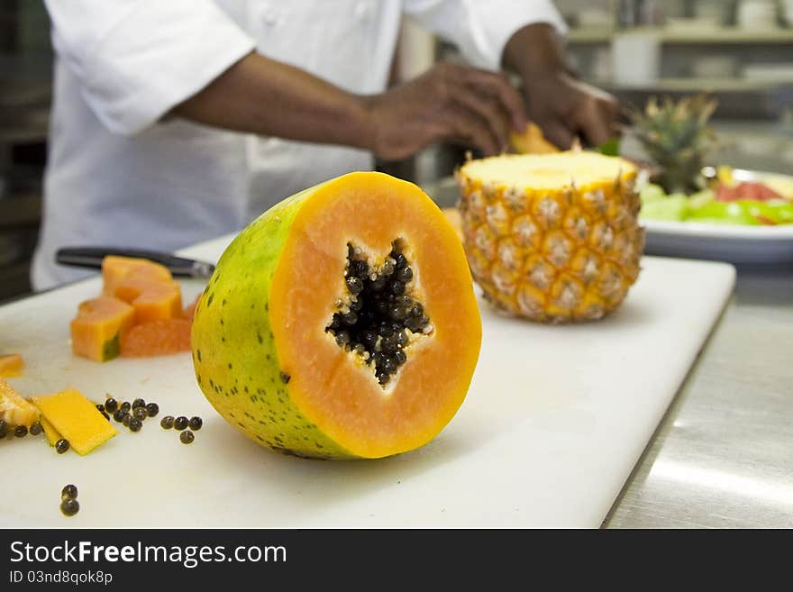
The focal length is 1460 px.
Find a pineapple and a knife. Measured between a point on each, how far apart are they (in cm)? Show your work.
Pineapple: at (552, 232), depth ≈ 94.8 cm
Knife: at (154, 256), depth ≈ 108.6 cm
Difference in the image plane ≈ 28.2 cm
Depth difference = 108.6 − 94.8 = 13.8 cm
Total distance = √(difference in the image plane² + depth difference²) = √(28.2² + 13.8²) = 31.4 cm
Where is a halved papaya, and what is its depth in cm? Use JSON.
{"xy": [341, 323], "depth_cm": 74.0}
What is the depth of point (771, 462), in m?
0.78
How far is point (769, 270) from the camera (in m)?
1.17
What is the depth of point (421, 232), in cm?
76.1
